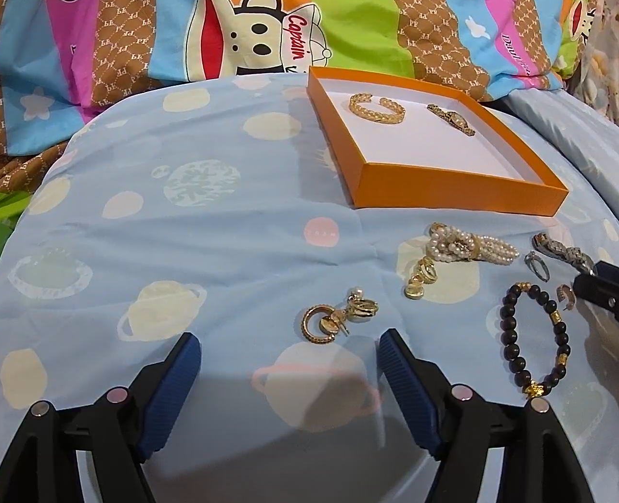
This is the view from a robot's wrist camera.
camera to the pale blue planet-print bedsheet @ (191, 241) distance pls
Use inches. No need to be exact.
That's 6 inches.
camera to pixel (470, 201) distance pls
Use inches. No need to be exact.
That's 7 inches.
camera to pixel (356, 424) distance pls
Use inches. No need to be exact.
That's 4 inches.
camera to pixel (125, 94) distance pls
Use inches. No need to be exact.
That's 13 inches.
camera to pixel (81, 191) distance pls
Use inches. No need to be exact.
That's 7 inches.
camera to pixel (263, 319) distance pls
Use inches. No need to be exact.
That's 5 inches.
